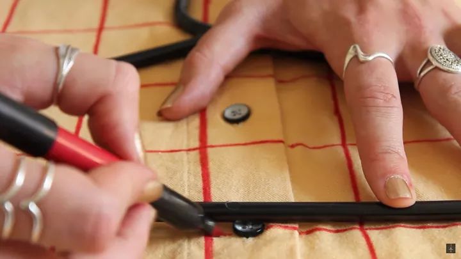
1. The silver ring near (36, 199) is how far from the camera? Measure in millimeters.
205
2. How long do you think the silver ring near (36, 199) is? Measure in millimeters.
21
